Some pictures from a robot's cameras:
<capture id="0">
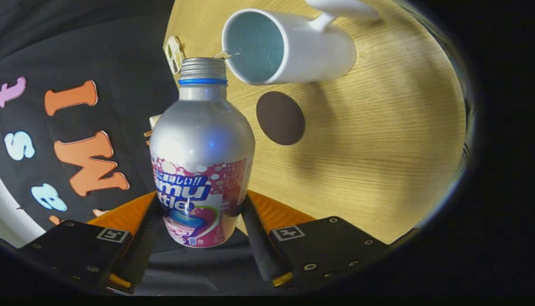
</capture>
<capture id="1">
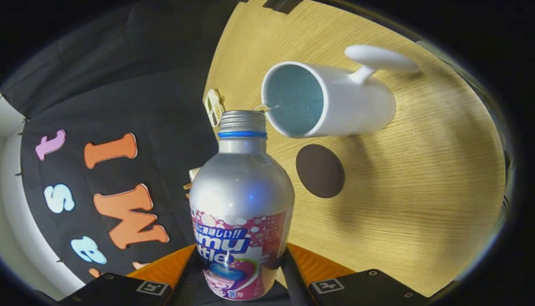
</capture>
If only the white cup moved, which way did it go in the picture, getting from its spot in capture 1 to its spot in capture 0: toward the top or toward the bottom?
toward the top
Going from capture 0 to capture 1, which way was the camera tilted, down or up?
up
